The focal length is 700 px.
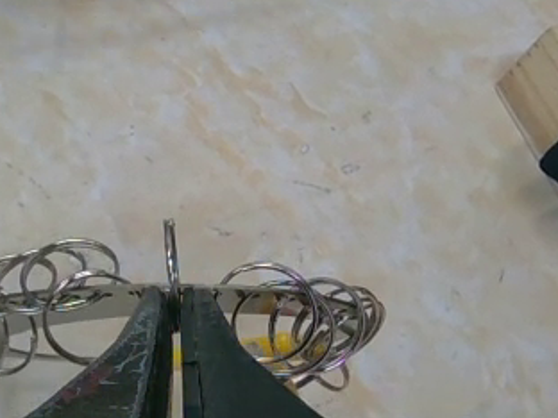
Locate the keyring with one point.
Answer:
[33,295]

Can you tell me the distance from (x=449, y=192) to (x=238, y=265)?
0.420 ft

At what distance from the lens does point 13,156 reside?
0.298 m

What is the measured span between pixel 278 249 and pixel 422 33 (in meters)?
0.186

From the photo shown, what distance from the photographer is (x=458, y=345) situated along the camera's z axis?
1.084ft

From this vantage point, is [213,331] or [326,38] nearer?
[213,331]

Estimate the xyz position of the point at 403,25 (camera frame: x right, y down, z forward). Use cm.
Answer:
(7.3, -10.9, 42.8)

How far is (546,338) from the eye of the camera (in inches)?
13.75

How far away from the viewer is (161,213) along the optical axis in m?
0.310

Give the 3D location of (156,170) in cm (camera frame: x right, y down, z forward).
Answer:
(-5.7, -1.8, 32.0)

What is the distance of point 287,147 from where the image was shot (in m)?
0.353

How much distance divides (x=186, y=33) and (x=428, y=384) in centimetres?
21.1

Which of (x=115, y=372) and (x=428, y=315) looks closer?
(x=115, y=372)

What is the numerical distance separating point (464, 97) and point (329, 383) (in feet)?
0.651

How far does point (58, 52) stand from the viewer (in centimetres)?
33.4

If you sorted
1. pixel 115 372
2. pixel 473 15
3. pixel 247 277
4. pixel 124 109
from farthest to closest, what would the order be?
pixel 473 15, pixel 124 109, pixel 247 277, pixel 115 372

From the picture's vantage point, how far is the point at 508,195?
38.7 centimetres

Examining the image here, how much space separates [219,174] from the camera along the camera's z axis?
1.086 ft
